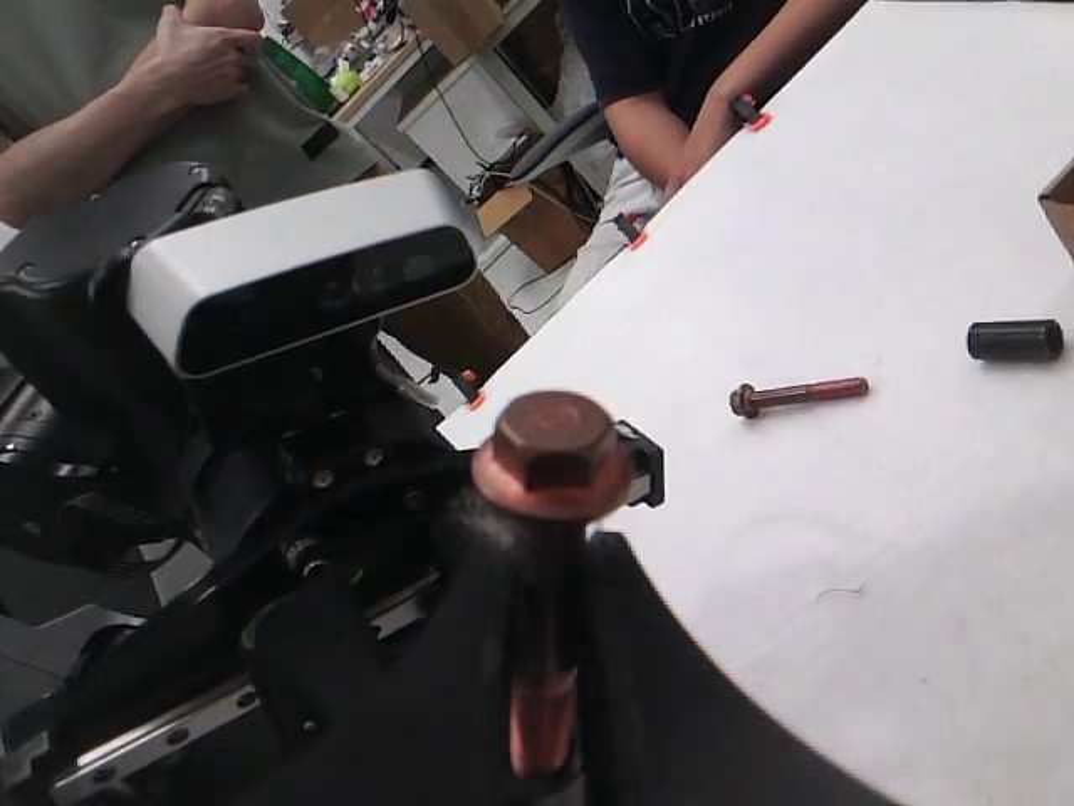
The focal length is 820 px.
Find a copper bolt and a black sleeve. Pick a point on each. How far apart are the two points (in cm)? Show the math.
Copper bolt: pixel (747, 402), depth: about 42.5 cm
Black sleeve: pixel (616, 54), depth: about 98.2 cm
Offset in the image plane: about 38.8 cm
Depth offset = 98.2 - 42.5 = 55.7 cm
Total distance = sqrt(offset in the image plane^2 + depth offset^2) = sqrt(38.8^2 + 55.7^2) = 67.9 cm
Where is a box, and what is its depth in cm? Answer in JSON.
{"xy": [460, 26], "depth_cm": 175.9}
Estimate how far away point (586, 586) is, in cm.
9.9
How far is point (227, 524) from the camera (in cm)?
17.1
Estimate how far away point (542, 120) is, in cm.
200.5
